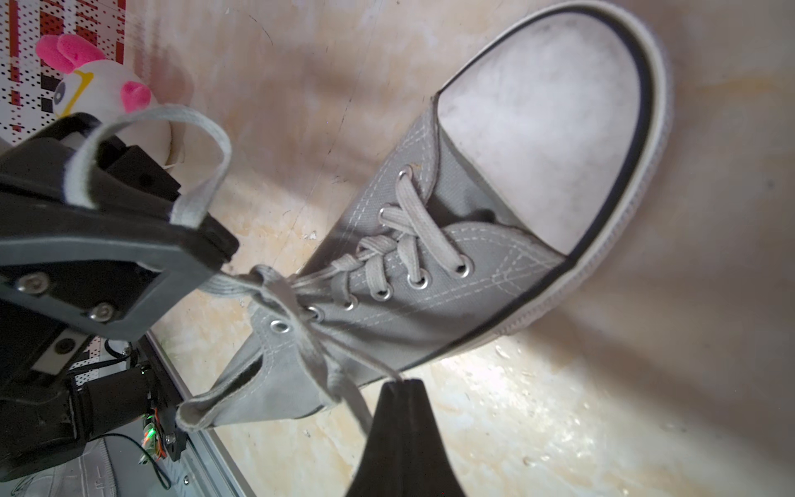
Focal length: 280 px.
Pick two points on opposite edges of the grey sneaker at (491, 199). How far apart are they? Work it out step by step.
Real size ≈ 23.9 cm
Opposite edges: (227, 423), (663, 55)
Apparent size = √((663 - 227)² + (423 - 55)²) = 571 px
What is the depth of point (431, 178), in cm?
10.3
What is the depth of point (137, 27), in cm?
39.7
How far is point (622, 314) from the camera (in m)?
0.107
